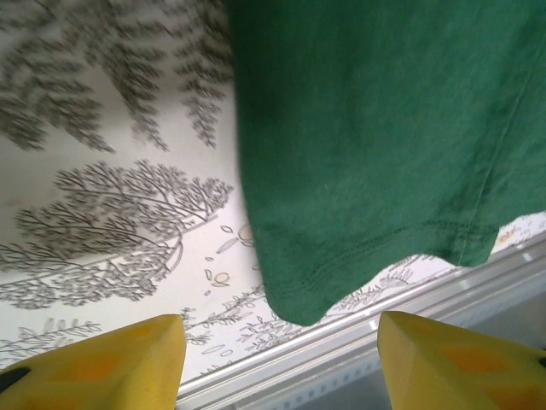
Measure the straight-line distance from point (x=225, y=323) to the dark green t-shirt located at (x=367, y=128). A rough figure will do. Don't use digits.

Eleven centimetres

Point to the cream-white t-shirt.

Cream-white t-shirt not visible

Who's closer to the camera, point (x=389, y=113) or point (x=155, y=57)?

Point (x=155, y=57)

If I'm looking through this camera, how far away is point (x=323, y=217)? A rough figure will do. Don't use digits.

Twelve centimetres

